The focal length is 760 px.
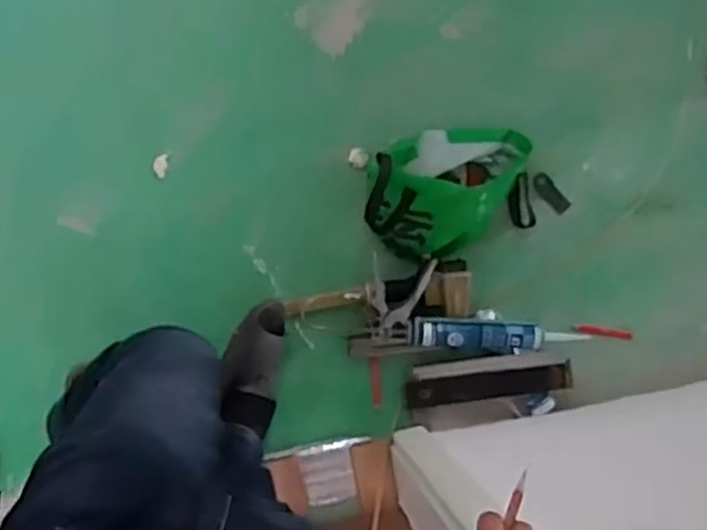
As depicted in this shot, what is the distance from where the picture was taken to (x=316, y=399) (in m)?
1.466

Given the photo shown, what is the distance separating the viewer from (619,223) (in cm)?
154.9

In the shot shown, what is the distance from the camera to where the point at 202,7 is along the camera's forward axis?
144.5 cm

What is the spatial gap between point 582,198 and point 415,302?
1.427 ft

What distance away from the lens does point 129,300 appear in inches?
56.24

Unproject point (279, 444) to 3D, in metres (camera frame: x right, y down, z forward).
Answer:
(-0.144, 0.349, 1.469)

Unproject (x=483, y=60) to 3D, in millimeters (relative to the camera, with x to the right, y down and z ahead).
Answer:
(274, -431, 1594)

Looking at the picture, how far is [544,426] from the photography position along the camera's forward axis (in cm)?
141.7

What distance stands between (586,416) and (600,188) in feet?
1.534

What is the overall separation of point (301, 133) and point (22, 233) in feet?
1.816

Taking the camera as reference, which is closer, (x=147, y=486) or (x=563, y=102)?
(x=147, y=486)

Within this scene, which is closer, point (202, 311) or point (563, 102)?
point (202, 311)

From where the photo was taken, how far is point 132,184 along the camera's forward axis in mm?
1440

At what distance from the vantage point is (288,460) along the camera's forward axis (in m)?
1.461

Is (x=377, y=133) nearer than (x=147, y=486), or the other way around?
(x=147, y=486)

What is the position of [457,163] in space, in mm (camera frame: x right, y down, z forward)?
(197, -191, 1429)

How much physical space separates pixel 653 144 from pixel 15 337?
51.05 inches

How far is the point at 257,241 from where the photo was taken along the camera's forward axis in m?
1.450

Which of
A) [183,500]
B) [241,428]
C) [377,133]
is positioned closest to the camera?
[183,500]

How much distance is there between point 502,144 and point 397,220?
276mm

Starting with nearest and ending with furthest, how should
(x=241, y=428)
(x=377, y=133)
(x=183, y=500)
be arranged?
(x=183, y=500), (x=241, y=428), (x=377, y=133)

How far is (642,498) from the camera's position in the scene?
902mm

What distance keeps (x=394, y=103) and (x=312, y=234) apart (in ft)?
1.037
